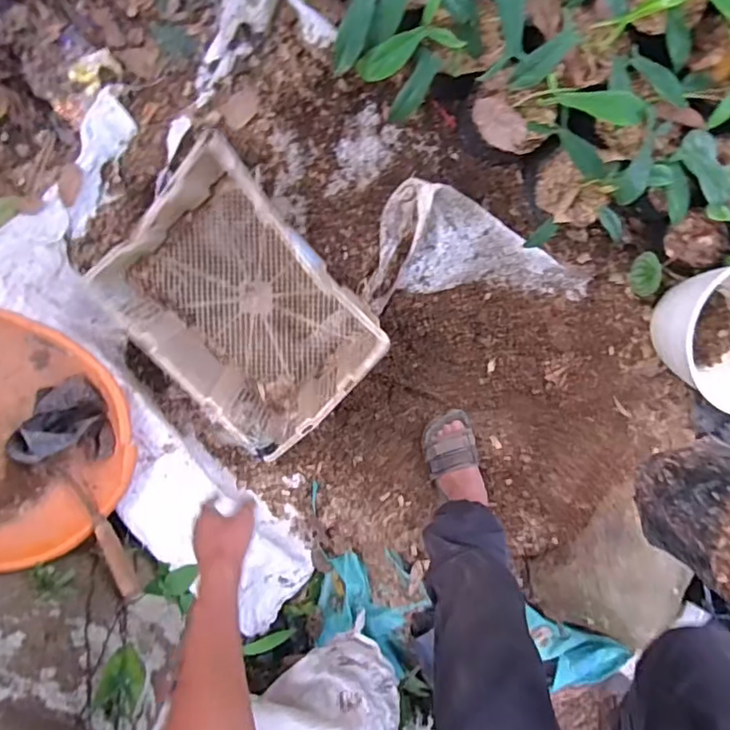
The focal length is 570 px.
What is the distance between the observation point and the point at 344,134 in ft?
3.745

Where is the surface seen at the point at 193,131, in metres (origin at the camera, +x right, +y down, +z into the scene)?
(-0.335, -0.459, 1.105)

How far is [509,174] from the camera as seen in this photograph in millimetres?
1091

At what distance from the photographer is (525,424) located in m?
1.271

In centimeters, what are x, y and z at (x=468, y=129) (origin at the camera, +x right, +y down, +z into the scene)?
(20.0, -45.1, 107.3)

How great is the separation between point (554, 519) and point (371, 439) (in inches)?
17.65

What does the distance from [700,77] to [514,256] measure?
43.1 cm

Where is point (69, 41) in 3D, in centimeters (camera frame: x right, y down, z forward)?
(-55.8, -61.3, 106.1)

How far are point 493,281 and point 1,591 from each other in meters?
1.050

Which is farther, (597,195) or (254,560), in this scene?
(254,560)

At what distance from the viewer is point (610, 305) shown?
1198mm

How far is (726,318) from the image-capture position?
1.203 metres

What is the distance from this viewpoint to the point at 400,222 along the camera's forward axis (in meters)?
1.118

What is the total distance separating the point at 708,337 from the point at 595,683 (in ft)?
2.735

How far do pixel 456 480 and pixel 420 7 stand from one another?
0.896m

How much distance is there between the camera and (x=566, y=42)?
35.87 inches

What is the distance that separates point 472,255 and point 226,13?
674mm

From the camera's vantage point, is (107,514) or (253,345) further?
(253,345)

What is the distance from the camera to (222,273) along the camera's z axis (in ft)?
3.844

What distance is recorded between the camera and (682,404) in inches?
48.96
